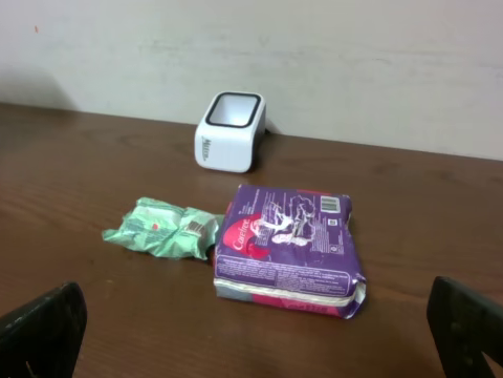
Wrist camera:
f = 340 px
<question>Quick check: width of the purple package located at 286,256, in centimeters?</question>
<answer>around 11.5 cm</answer>
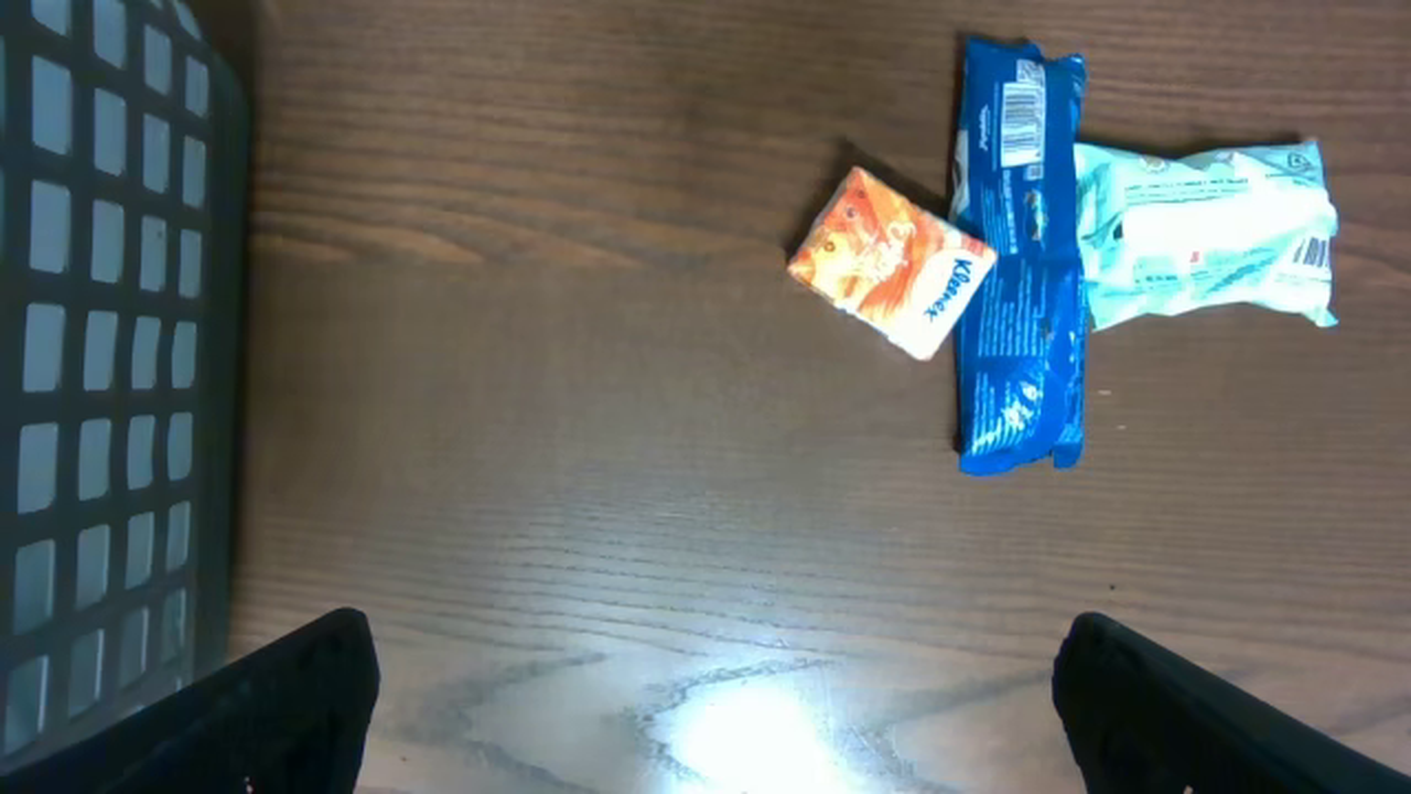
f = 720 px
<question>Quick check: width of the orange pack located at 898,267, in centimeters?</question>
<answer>around 4.9 cm</answer>
